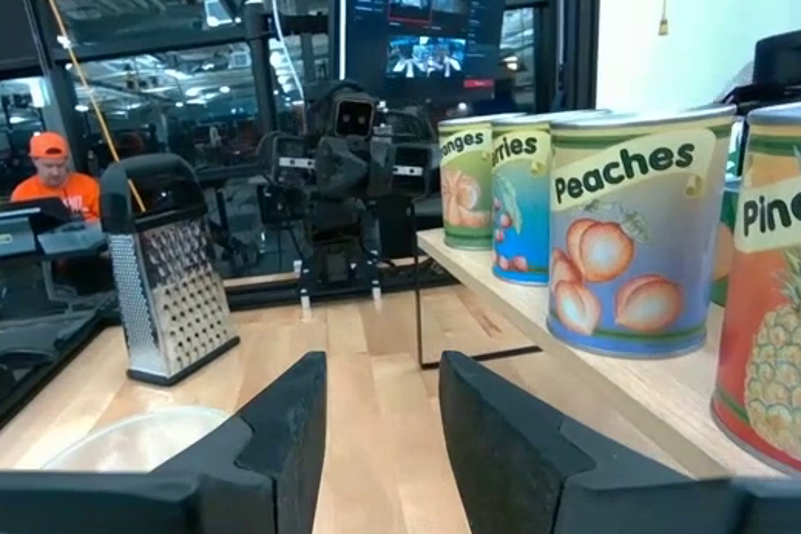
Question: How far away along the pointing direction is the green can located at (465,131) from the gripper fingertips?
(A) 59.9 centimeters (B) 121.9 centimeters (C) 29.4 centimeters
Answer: (C)

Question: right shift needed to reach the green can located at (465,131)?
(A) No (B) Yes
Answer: (B)

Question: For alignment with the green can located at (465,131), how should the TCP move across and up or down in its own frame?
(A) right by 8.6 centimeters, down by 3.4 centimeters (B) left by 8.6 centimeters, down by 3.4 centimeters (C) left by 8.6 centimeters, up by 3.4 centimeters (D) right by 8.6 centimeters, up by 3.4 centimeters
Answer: (D)

